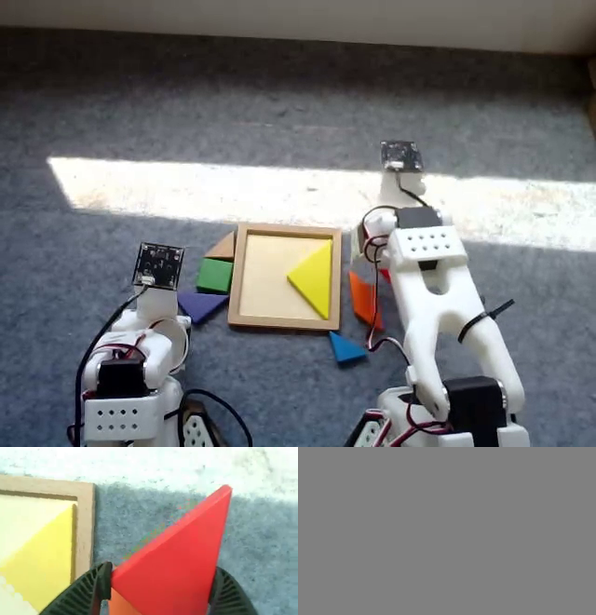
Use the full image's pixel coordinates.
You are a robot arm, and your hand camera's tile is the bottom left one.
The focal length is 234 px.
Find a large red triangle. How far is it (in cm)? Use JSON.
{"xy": [178, 562], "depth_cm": 10.9}
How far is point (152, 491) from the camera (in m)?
0.148
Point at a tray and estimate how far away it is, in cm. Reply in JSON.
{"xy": [85, 526], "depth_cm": 14.5}
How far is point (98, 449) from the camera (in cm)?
14.5
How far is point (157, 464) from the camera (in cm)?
14.5
